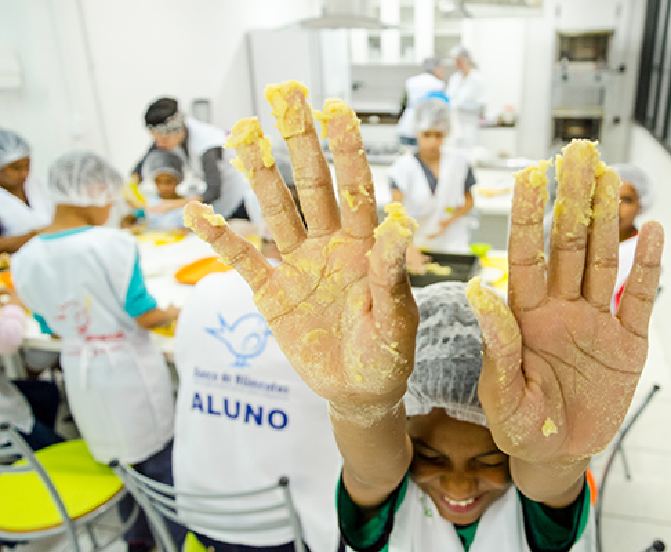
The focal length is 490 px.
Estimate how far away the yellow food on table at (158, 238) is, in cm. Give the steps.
Endpoints: (135, 236), (186, 233)
Physical span ≈ 29.6 cm
Span in the image = √((186 - 135)² + (236 - 233)²) = 51 px
Distance = focal length × physical span / span in the image = 490 × 29.6 / 51 = 284.4 cm
